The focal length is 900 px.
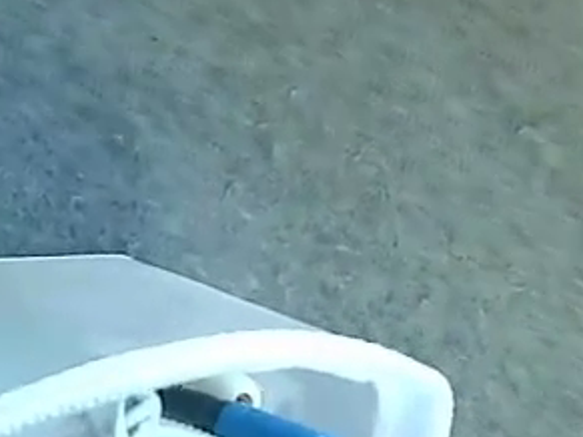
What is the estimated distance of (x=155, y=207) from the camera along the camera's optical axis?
0.324 metres

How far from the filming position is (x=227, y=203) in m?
0.335

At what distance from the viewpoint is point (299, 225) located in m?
0.344

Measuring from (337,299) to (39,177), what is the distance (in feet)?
0.387

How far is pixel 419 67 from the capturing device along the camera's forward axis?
0.389 metres

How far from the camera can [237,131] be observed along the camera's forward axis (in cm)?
34.7

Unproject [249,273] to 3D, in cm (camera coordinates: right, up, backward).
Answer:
(-1.5, -2.0, -32.9)

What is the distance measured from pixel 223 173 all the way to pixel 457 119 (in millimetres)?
109

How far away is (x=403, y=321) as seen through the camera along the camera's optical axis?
1.141 ft

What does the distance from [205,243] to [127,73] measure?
0.232 feet

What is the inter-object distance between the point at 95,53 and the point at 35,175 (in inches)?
2.14

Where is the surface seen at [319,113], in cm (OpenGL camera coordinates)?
(1.1, 4.1, -36.3)

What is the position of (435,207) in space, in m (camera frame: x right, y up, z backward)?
(0.057, 0.004, -0.371)

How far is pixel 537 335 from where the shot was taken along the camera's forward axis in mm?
371

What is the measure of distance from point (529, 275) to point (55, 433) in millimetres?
283

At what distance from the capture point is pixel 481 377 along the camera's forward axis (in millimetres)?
354

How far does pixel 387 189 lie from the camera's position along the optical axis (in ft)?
1.195

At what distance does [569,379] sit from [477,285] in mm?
53
